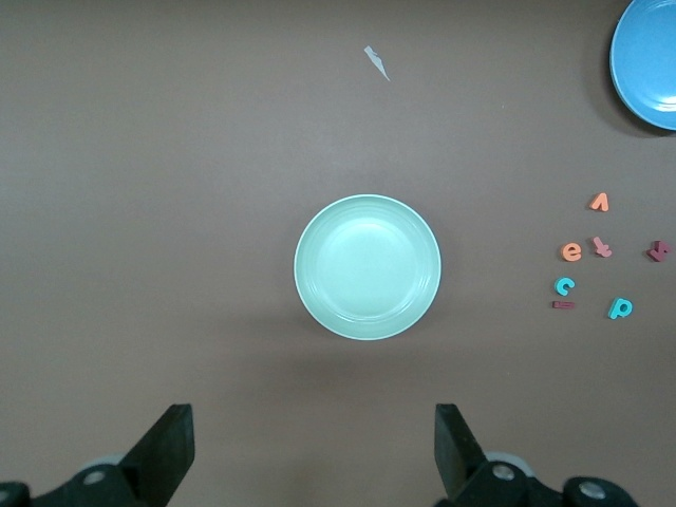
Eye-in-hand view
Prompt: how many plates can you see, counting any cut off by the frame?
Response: There are two plates.

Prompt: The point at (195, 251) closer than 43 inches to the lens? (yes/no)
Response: yes

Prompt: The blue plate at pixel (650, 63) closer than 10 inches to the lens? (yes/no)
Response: no

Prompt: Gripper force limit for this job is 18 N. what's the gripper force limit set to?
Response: 18 N

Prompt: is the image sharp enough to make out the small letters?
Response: Yes, the small letters are in clear focus.

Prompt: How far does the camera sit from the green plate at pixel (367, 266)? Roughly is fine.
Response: 22 inches

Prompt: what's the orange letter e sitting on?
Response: the grey-brown surface

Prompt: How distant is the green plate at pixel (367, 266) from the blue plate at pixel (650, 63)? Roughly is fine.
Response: 18 inches

